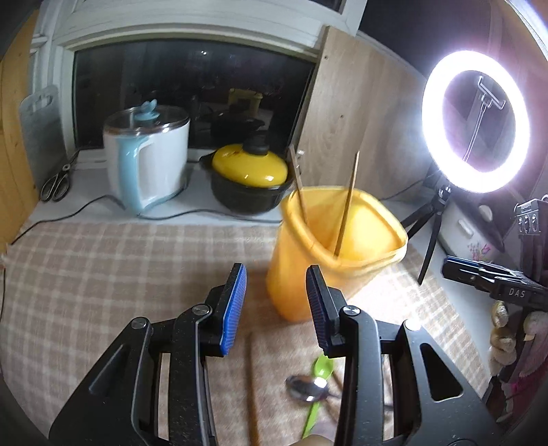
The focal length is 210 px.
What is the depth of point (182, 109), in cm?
35.0
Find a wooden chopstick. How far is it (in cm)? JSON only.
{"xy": [355, 169], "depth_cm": 26.5}
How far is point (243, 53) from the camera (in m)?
0.373
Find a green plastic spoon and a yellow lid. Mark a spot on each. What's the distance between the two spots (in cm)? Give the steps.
Green plastic spoon: pixel (322, 367), depth: about 20.6 cm
Yellow lid: pixel (256, 171), depth: about 35.0 cm
Offset in the image plane: about 27.6 cm
Depth offset = 35.0 - 20.6 = 14.4 cm
Distance = sqrt(offset in the image plane^2 + depth offset^2) = sqrt(27.6^2 + 14.4^2) = 31.1 cm
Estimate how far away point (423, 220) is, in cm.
38.5
